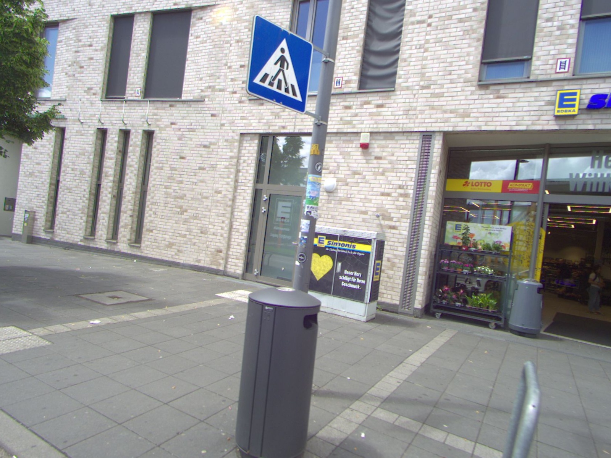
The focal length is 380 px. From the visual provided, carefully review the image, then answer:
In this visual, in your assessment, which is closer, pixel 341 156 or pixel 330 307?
pixel 330 307

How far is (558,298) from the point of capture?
56.2 feet

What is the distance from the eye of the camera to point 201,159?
10.2m

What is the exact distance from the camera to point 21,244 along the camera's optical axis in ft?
39.3

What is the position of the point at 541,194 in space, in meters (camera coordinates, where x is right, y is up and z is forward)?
(4.68, 0.67, 7.60)

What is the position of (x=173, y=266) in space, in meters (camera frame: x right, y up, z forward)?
(-3.67, -1.01, 10.34)

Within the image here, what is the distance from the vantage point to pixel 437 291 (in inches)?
316

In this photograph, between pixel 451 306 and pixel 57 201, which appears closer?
pixel 451 306

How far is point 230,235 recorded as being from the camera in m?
9.81

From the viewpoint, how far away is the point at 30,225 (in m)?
12.1

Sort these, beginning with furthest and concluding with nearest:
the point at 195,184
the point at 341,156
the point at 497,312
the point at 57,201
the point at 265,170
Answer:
1. the point at 57,201
2. the point at 265,170
3. the point at 195,184
4. the point at 341,156
5. the point at 497,312

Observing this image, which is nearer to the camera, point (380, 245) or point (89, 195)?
point (380, 245)

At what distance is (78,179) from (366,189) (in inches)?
358

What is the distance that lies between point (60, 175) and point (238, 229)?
6686mm

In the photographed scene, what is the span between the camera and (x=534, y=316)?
6.93 metres

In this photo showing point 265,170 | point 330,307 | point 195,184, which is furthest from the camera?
point 265,170

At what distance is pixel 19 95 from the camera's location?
21.5 ft

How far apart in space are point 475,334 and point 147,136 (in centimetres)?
991

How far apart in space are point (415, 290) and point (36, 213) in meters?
12.1

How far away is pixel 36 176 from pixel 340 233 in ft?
36.1

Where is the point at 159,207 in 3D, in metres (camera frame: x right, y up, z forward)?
(-4.14, 0.60, 10.62)

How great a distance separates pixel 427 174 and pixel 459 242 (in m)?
1.63

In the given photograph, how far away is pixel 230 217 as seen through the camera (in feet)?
32.1
